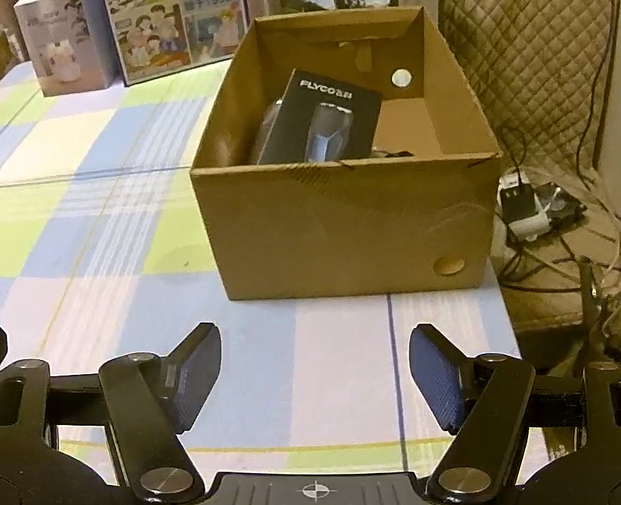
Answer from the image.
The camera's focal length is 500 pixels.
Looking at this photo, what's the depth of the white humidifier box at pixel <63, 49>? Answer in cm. Roughly 71.0cm
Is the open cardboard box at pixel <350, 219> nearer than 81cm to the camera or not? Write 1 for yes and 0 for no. 1
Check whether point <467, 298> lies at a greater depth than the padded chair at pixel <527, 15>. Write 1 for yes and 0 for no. 0
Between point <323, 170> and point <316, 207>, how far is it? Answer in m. Roughly 0.031m
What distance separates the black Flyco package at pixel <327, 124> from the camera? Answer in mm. Roughly 389mm
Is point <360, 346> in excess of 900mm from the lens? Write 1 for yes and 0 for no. 0
